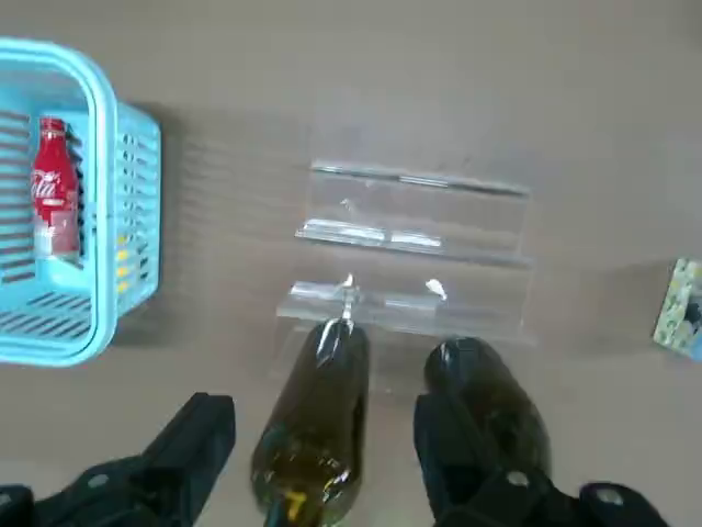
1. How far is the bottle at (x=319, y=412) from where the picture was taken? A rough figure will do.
28 cm
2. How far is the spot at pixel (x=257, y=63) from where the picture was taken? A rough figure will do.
56 cm
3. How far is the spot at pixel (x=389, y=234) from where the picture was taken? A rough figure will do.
59 cm
